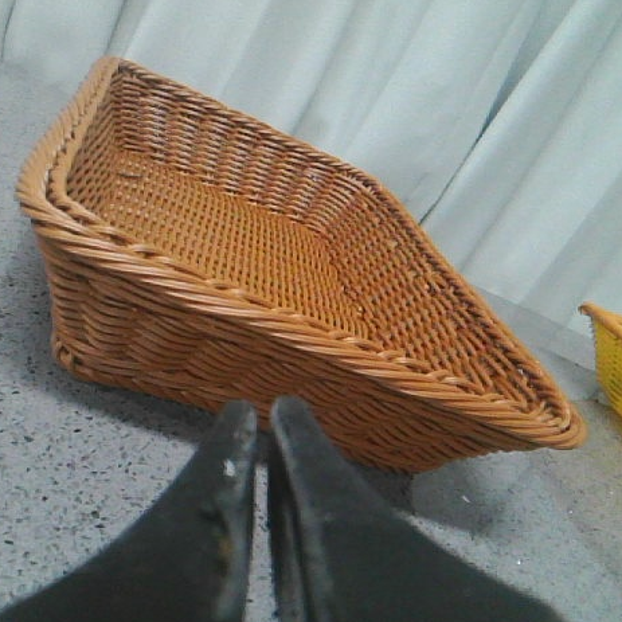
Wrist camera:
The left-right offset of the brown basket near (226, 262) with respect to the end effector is 1.6 cm to the left.
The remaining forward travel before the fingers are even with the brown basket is 27.1 cm.
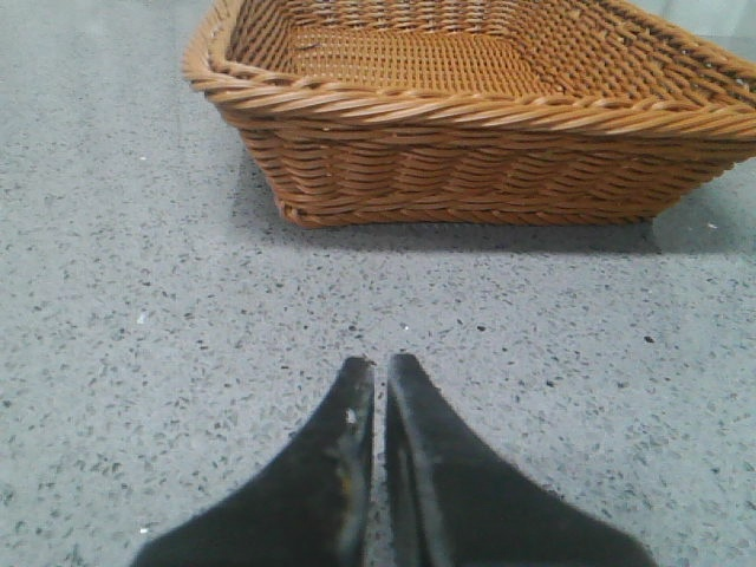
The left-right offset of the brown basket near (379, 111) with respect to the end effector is 0.2 cm to the right.
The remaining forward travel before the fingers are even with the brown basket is 9.1 cm.
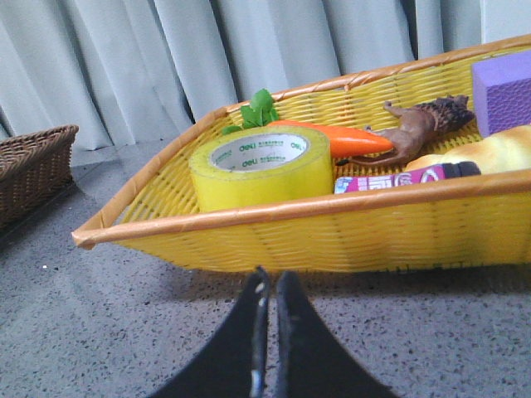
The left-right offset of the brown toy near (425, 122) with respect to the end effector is 14.1 cm to the right.
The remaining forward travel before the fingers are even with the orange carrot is 24.8 cm.
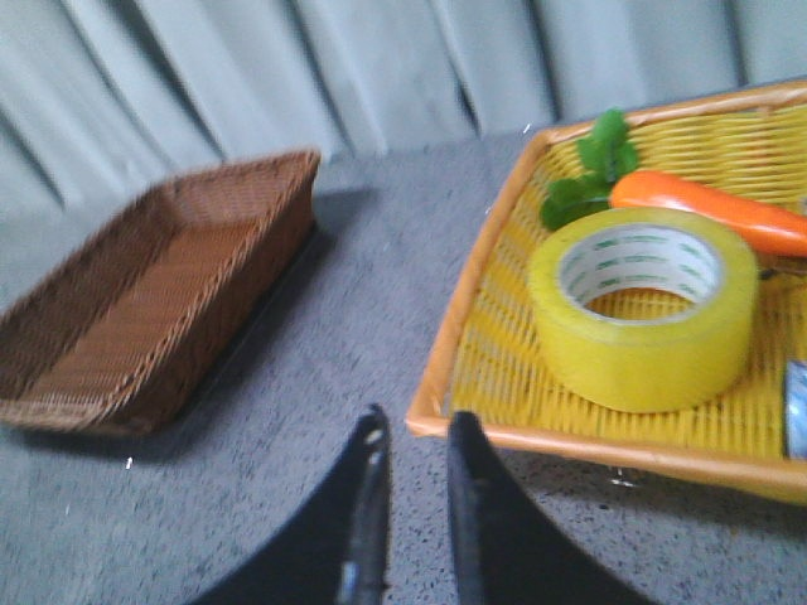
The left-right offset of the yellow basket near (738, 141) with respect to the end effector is 21.9 cm to the right.
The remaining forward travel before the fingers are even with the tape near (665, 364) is 15.5 cm.
